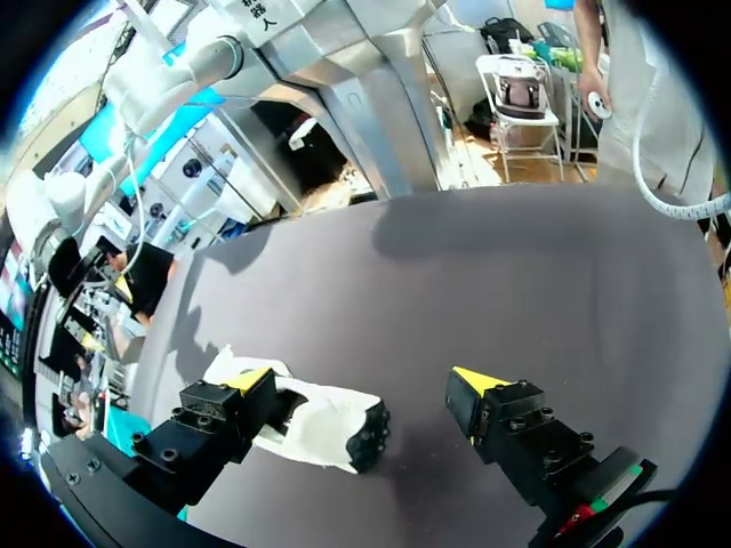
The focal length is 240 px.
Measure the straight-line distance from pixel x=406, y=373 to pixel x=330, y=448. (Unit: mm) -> About 118 millimetres.
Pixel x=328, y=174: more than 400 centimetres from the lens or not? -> Nope.
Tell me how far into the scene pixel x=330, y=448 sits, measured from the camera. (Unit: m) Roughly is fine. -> About 0.16 metres.
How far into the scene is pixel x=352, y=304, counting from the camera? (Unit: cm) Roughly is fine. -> About 33 centimetres.
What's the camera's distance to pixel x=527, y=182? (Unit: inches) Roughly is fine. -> About 48 inches.
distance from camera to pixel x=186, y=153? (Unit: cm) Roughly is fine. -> About 263 centimetres.
